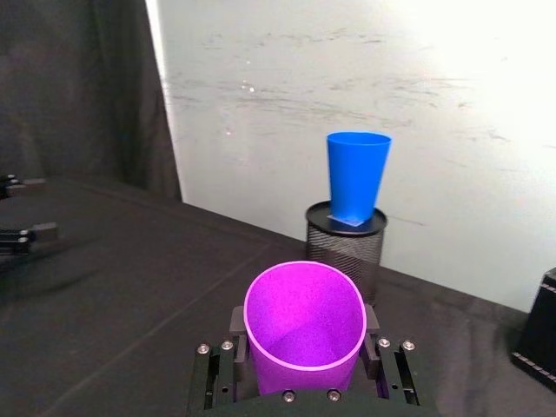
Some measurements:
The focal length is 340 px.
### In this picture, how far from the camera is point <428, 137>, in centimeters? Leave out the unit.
60.5

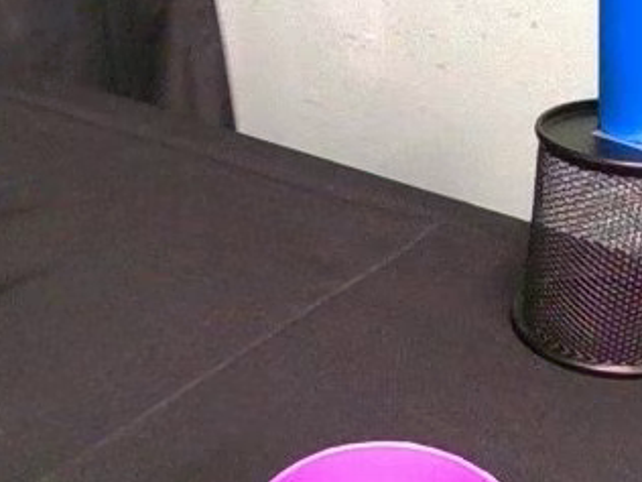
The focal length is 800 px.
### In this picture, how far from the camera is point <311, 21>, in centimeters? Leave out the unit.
93.1

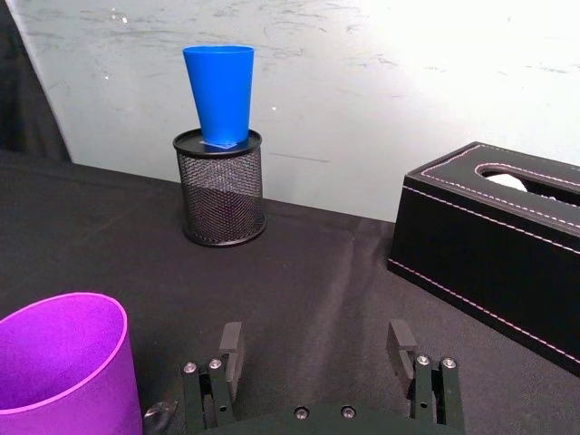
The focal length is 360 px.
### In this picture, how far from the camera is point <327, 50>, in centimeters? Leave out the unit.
58.3

